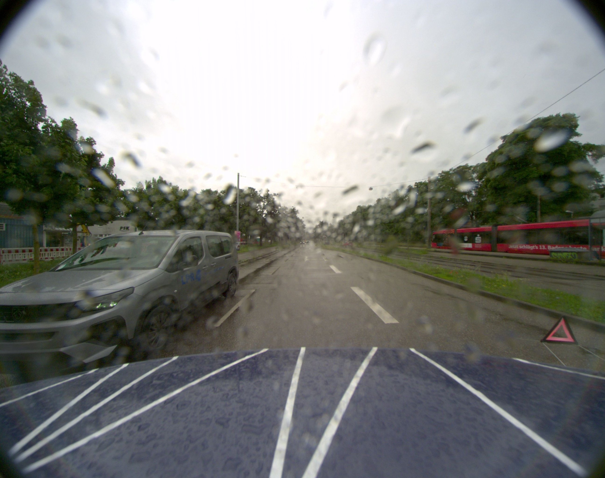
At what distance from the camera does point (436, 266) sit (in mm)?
10466

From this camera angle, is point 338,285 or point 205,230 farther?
point 205,230

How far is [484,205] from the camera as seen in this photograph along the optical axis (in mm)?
41772

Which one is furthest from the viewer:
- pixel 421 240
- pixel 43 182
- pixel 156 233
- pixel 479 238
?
pixel 421 240

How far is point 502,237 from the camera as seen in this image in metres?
24.3

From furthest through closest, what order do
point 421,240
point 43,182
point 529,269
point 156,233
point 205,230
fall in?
1. point 421,240
2. point 205,230
3. point 156,233
4. point 529,269
5. point 43,182

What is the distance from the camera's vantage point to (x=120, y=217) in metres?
17.3

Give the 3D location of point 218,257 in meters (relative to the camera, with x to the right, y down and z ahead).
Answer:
(-2.07, 0.39, 5.14)

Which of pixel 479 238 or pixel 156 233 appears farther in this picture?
pixel 479 238

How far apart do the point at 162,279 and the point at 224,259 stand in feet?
7.35

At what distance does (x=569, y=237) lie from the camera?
20088 mm

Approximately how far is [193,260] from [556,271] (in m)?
17.4

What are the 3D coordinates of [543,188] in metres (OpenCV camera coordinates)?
(33.53, -7.43, 29.75)

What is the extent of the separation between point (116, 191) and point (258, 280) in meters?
15.1

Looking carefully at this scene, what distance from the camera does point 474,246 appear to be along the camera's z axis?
2811 cm

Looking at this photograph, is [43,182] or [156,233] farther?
[156,233]

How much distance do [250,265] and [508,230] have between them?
27.8 m

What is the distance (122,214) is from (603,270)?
31394mm

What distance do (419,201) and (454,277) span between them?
6159 centimetres

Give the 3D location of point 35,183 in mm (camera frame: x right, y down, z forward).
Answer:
(-8536, -1853, 6766)

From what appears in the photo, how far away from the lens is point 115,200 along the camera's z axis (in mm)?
16728

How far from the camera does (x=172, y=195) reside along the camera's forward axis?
49.1 feet

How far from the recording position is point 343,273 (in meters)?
10.3
